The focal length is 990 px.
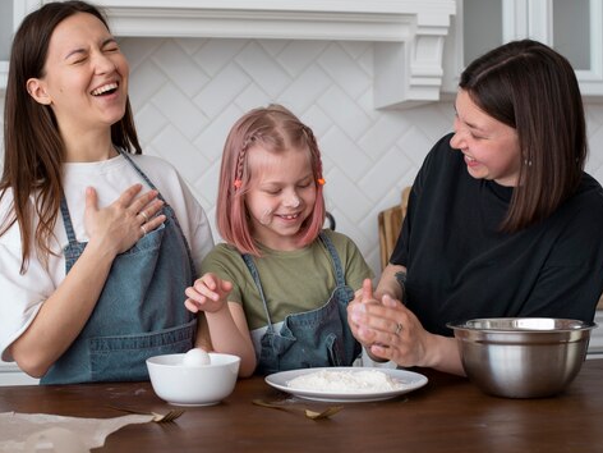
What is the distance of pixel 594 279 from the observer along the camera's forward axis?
1.72m

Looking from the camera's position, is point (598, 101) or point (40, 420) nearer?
point (40, 420)

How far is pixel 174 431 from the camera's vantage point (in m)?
1.25

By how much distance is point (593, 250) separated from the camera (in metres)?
1.73

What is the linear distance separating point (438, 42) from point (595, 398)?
181cm

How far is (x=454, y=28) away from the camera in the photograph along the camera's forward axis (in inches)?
126

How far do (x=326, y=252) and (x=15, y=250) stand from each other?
622mm

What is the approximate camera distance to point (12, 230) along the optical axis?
1.70 m

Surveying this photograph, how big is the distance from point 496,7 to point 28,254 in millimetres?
2104

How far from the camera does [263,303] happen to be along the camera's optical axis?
6.16ft

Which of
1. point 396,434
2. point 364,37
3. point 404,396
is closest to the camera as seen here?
point 396,434

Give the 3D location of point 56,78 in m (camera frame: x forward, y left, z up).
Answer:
(1.81, 0.45, 0.27)

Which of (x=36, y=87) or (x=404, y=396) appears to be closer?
(x=404, y=396)

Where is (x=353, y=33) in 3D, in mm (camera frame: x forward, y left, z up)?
(3096, -162, 603)

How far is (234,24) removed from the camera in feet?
9.89

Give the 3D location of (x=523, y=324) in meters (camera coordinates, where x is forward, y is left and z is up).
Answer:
(1.60, -0.36, -0.16)

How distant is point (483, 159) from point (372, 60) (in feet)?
5.58

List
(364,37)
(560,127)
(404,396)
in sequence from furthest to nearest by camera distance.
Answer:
(364,37) → (560,127) → (404,396)

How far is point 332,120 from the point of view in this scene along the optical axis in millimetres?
3412

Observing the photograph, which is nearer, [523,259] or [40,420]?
[40,420]

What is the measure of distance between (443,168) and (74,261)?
0.76 m

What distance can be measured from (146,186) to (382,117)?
1.68m

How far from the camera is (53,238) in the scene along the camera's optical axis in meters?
1.72
